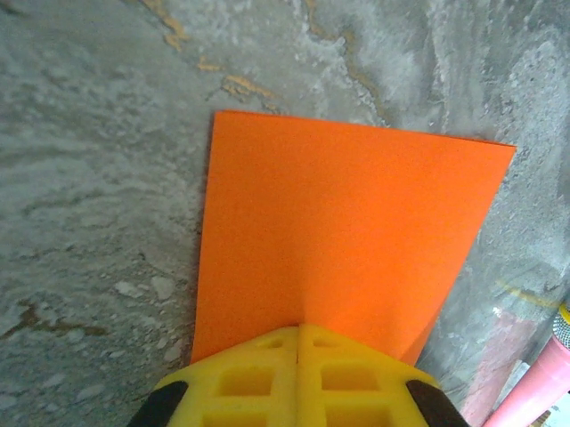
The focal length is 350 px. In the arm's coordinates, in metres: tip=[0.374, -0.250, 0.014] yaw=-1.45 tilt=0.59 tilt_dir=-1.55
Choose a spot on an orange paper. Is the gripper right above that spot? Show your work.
Orange paper: at (341, 226)
Spot straight below the gripper: (293, 344)
Offset right in the picture ≈ 0.011 m
Offset up in the picture ≈ 0.034 m
Picture right, in the arm's axes = (cos(yaw), sin(yaw)) = (cos(-1.45), sin(-1.45)) = (0.121, -0.993)
Picture up, in the arm's axes = (-sin(yaw), cos(yaw)) = (0.993, 0.121)
Move = offset right * picture right + offset up * picture up = 0.011 * (0.121, -0.993) + 0.034 * (0.993, 0.121) = (0.035, -0.007) m
New position = tip + move = (0.374, -0.250) + (0.035, -0.007) = (0.409, -0.257) m
Length of the move = sqrt(0.035^2 + (-0.007)^2) = 0.036 m
Lined up (within 0.02 m)? 0.036 >= 0.02, so no
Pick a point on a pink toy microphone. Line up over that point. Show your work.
Pink toy microphone: at (545, 382)
Spot straight below the gripper: (293, 344)
Offset right in the picture ≈ 0.246 m
Offset up in the picture ≈ -0.194 m
Picture right, in the arm's axes = (cos(yaw), sin(yaw)) = (cos(-1.45), sin(-1.45)) = (0.121, -0.993)
Picture up, in the arm's axes = (-sin(yaw), cos(yaw)) = (0.993, 0.121)
Move = offset right * picture right + offset up * picture up = 0.246 * (0.121, -0.993) + (-0.194) * (0.993, 0.121) = (-0.163, -0.268) m
New position = tip + move = (0.374, -0.250) + (-0.163, -0.268) = (0.211, -0.518) m
Length of the move = sqrt((-0.163)^2 + (-0.268)^2) = 0.314 m
Lined up already (within 0.02 m)? 0.314 >= 0.02, so no
